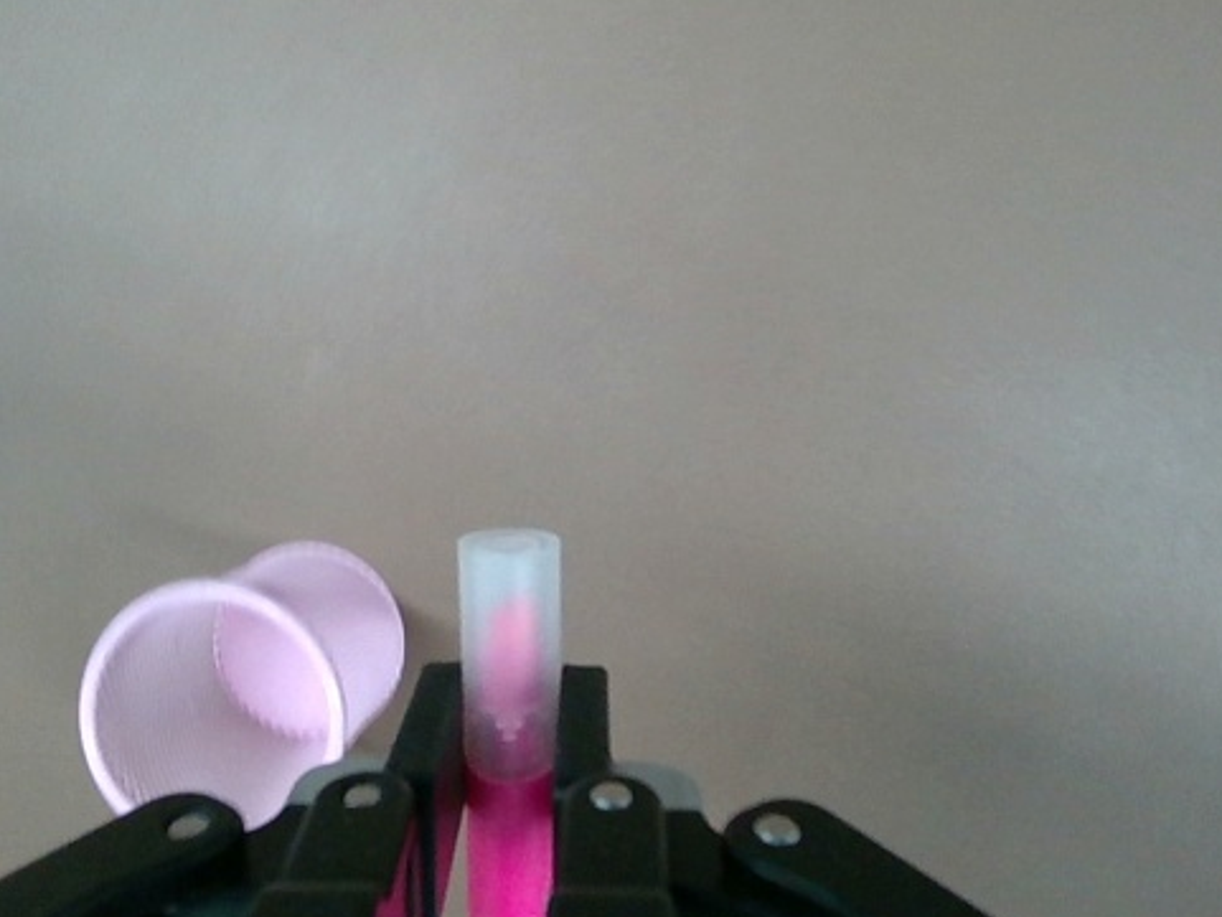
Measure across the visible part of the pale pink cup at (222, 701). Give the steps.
Real size ≈ 12.1 cm
Edges: (86, 749), (402, 639)
Apparent size = √((402 − 86)² + (749 − 639)²) = 335 px
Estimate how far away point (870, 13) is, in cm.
39.7
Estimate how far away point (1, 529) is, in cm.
42.6
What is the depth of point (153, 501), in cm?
42.1
